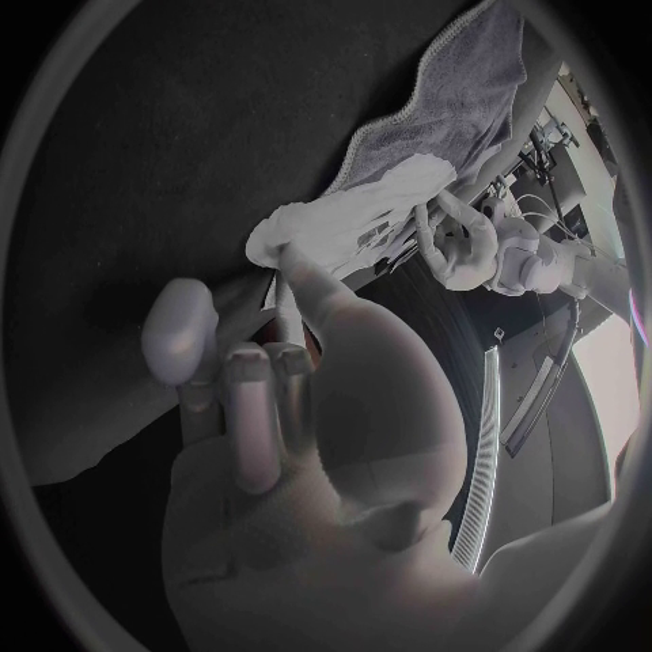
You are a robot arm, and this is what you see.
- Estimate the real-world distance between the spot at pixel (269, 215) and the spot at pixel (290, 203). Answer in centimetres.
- roughly 1.2 cm
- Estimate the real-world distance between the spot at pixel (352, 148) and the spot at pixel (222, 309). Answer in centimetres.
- roughly 12.2 cm
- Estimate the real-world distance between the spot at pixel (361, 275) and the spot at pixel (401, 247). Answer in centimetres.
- roughly 10.9 cm
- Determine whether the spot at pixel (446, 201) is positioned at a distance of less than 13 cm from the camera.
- No
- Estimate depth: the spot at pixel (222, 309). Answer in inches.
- Approximately 5.1 in.
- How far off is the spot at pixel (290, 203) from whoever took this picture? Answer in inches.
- Depth: 3.4 in.
